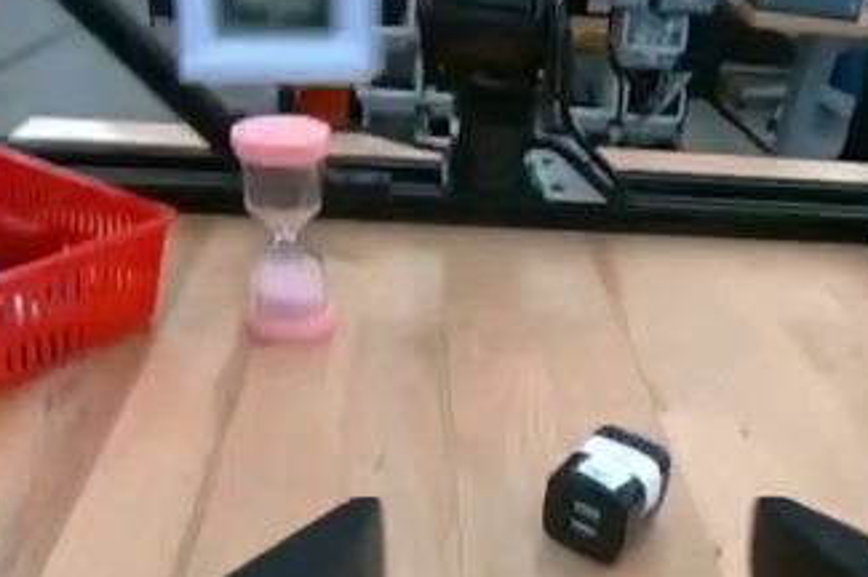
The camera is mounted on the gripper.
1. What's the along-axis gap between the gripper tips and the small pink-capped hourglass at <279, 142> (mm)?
Close to 296 millimeters.
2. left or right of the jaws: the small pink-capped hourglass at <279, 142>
The small pink-capped hourglass at <279, 142>? left.
